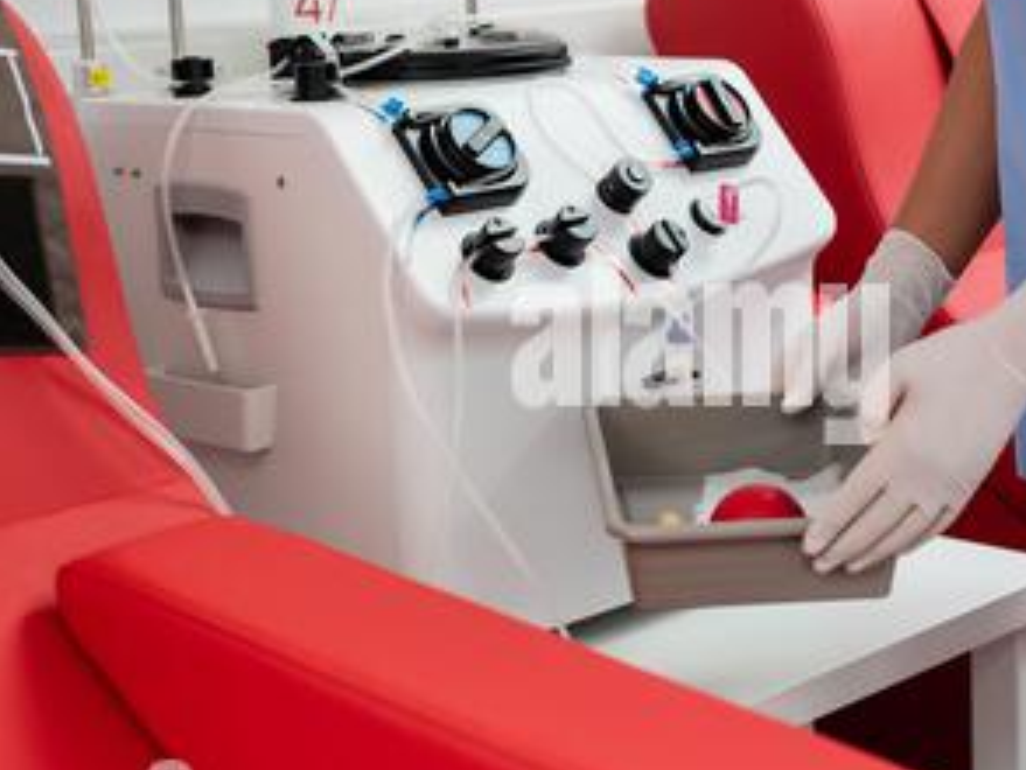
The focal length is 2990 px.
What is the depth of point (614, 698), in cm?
181.4
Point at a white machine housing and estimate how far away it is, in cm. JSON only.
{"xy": [414, 320], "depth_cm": 225.8}
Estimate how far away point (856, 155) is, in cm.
307.7
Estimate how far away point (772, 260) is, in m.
2.482
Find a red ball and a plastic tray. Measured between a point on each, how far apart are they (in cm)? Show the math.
Red ball: at (758, 505), depth ≈ 221.4 cm
Plastic tray: at (681, 488), depth ≈ 233.9 cm
Gap in the image plane ≈ 5.9 cm
Depth gap = 233.9 − 221.4 = 12.5 cm
Distance = √(gap in the image plane² + depth gap²) = √(5.9² + 12.5²) = 13.8 cm
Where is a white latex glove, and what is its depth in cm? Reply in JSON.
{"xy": [954, 418], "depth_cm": 209.1}
